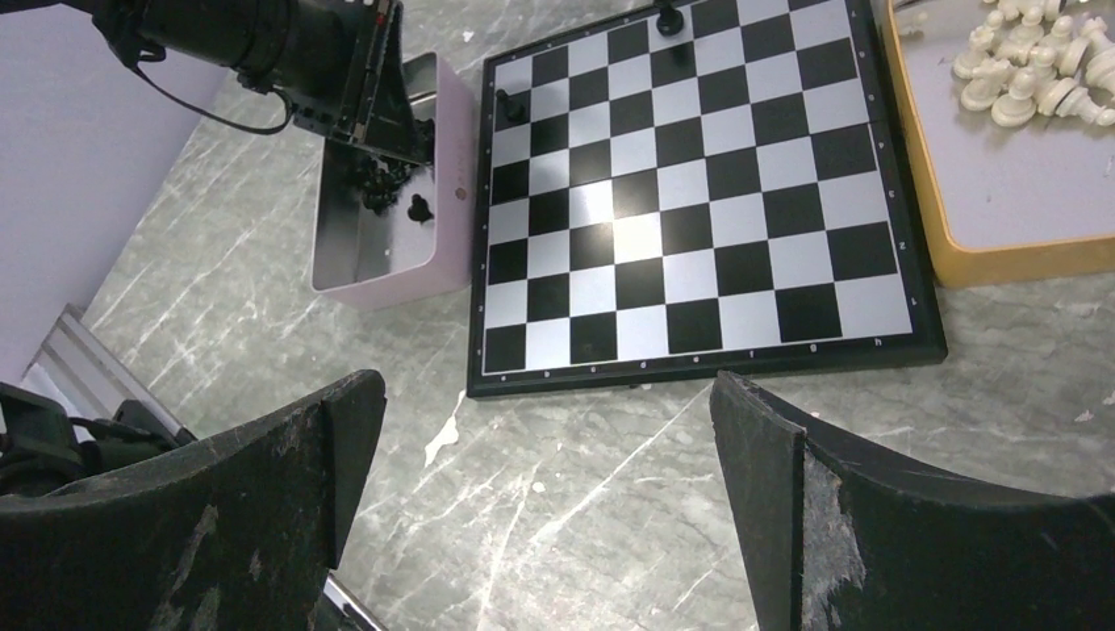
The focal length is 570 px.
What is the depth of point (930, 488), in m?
0.069
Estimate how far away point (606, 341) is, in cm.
35.7
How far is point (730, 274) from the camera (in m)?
0.338
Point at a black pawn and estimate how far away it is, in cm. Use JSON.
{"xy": [513, 108], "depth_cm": 43.8}
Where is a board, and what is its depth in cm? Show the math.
Pixel: (698, 242)
Endpoints: (477, 207), (907, 174)
Apparent span = sqrt((907 - 477)^2 + (207 - 174)^2) = 431 px
Actual span: about 28.1 cm
Distance from the camera = focal length * actual span / apparent span = 570 * 28.1 / 431 = 37.2 cm
